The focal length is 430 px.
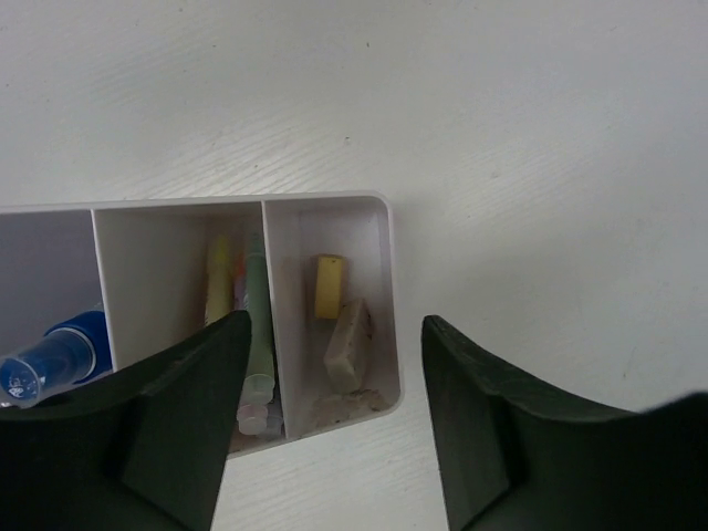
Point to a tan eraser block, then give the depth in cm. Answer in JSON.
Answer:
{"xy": [347, 344], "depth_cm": 19.7}

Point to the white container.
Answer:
(385, 297)

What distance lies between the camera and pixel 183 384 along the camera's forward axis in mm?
91

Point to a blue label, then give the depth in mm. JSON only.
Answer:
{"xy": [55, 352], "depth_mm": 133}

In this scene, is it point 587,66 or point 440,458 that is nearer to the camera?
point 440,458

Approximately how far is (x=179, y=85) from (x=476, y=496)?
0.24 m

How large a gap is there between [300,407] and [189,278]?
79mm

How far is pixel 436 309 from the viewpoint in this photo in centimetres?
24.9

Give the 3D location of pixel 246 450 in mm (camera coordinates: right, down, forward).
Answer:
(-39, 67, 161)

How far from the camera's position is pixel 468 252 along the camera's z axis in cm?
24.5

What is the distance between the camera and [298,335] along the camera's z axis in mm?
203

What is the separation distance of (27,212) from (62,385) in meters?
0.05

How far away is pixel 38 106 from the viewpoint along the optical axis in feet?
0.79

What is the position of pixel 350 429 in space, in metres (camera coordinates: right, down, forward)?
(0.000, 0.094, 0.259)

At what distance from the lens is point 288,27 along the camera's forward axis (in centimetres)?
23.3

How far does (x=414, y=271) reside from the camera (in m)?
0.25

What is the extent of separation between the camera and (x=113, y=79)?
0.24 m

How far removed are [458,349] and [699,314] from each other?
22.2cm

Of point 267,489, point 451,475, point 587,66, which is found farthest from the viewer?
point 267,489
